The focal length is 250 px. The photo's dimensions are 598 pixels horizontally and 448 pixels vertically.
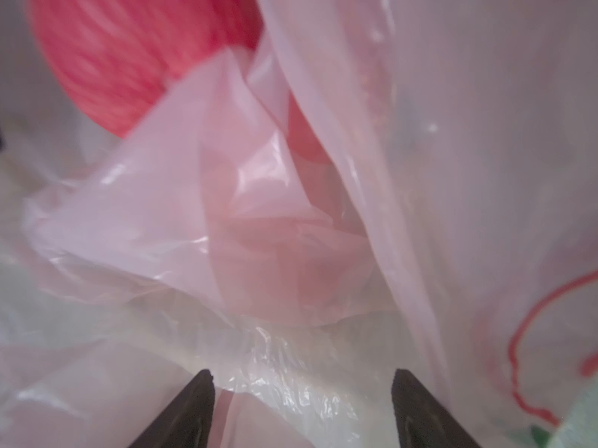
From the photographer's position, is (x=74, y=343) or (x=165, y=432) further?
(x=74, y=343)

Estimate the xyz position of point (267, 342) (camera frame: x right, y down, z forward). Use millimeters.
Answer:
(-18, 64, 144)

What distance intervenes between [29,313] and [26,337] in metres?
0.018

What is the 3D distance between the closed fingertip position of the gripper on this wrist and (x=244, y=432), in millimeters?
93

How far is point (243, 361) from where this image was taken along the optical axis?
14.8 cm

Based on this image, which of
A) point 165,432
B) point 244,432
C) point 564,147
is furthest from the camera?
point 244,432

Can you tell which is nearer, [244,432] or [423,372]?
[423,372]

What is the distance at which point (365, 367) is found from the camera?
0.133m

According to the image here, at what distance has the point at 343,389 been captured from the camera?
0.448 ft

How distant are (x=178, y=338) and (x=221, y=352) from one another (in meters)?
0.028

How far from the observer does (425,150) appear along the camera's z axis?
0.387 feet

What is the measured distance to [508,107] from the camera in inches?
4.33

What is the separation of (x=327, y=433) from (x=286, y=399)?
0.029 m

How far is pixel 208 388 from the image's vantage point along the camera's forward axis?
0.280 feet

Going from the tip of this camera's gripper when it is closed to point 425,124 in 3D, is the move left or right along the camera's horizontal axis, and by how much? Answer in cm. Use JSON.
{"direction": "right", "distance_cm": 5.6}

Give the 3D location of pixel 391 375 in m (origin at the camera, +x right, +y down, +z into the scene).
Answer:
(0.050, 0.076, 0.131)

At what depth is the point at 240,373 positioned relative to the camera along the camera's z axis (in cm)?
14.9

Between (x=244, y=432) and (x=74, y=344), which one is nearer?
(x=244, y=432)

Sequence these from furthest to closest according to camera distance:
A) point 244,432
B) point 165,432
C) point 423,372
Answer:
1. point 244,432
2. point 423,372
3. point 165,432

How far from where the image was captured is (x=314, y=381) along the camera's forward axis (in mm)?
140

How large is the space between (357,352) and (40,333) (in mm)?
218

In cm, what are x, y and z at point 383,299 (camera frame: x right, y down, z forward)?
(4.4, 3.7, 12.9)

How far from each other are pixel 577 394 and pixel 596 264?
0.058 m

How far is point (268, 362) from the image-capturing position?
0.145 m

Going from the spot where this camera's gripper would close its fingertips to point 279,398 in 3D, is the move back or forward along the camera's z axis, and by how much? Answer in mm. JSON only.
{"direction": "forward", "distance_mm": 52}

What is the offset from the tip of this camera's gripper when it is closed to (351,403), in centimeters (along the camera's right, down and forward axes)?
(2.7, 3.9, 4.3)

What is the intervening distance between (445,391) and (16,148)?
28.4cm
